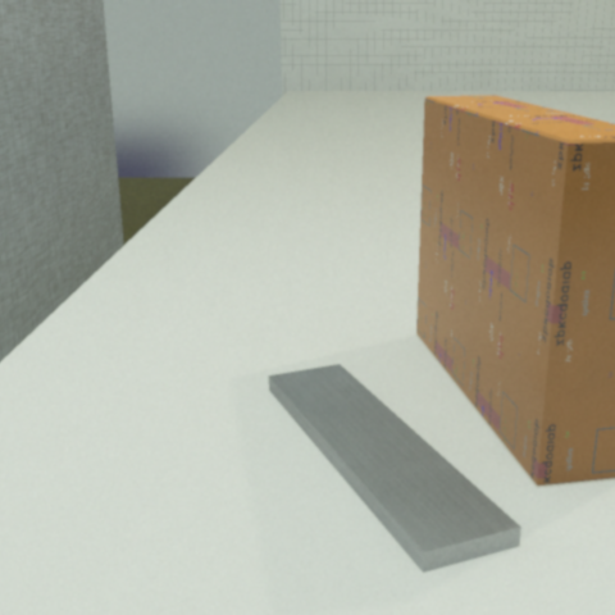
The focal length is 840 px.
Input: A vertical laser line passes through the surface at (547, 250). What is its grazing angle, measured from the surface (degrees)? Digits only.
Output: 0
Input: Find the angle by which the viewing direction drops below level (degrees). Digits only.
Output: 19
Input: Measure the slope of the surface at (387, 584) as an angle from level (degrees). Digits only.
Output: 0
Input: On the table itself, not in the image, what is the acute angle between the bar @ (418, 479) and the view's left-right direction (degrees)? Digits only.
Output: 68
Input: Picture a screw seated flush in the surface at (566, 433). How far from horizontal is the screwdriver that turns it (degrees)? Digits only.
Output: 0
